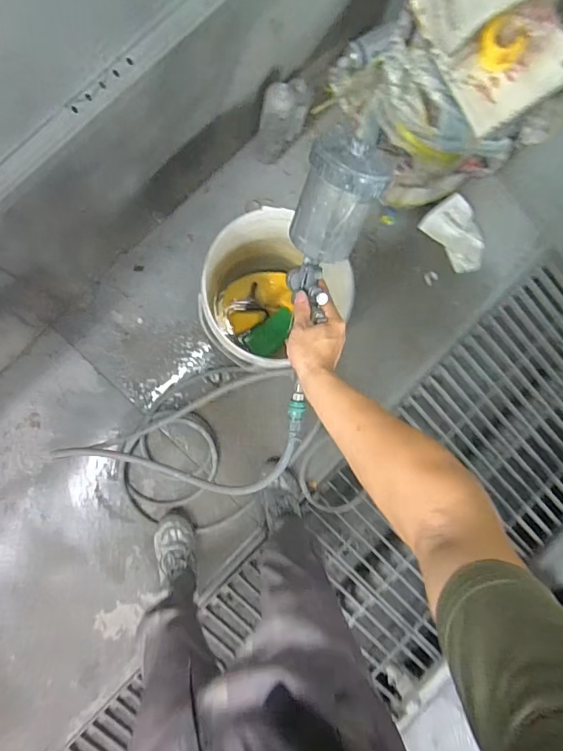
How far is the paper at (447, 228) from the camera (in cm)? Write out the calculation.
Endpoints: (431, 209), (480, 267)
Real span: about 21.6 cm
Span in pixels = sqrt((480 - 431)^2 + (267 - 209)^2) = 76 px
Focal length: about 440 px
Depth = focal length * real span / span in pixels = 440 * 21.6 / 76 = 125.1 cm
